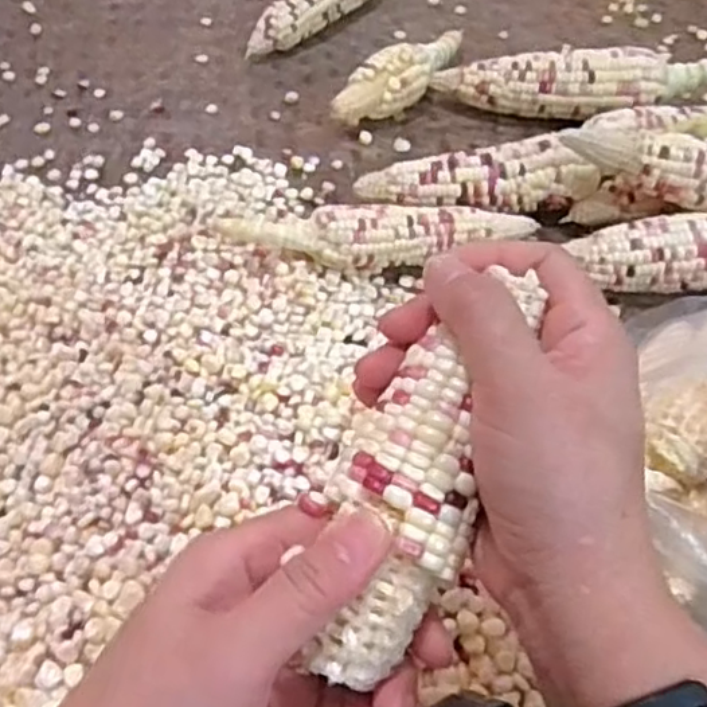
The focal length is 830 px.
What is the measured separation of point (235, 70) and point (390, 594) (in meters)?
0.581

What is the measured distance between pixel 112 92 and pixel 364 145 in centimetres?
23.3

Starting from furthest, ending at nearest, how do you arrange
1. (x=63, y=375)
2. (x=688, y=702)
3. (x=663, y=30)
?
(x=663, y=30)
(x=63, y=375)
(x=688, y=702)

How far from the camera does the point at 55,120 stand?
68.6 cm

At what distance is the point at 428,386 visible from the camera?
269mm

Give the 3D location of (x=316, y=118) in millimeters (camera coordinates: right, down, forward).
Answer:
(-31, -194, 680)

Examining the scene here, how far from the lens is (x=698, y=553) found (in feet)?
1.094

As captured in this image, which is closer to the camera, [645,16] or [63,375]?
[63,375]

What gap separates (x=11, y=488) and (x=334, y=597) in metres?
0.267

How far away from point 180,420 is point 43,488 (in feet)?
0.261

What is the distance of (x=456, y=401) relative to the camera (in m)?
0.265

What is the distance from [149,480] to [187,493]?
2.2 cm

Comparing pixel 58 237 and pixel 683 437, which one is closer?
pixel 683 437

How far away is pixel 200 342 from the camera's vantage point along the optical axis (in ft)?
1.668

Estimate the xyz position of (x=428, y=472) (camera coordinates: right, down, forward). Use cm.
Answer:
(2.3, 3.7, 26.0)

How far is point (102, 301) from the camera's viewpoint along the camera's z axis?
532mm

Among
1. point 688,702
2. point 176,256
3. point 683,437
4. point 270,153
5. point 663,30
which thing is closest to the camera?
point 688,702

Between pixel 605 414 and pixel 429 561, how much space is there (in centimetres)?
7.0

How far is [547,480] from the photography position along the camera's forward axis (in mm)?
237

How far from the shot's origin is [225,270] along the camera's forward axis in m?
0.557

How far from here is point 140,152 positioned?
64.5cm

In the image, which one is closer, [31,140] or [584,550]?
[584,550]

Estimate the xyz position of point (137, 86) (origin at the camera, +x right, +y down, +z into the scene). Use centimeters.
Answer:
(-18.8, -23.3, 71.4)
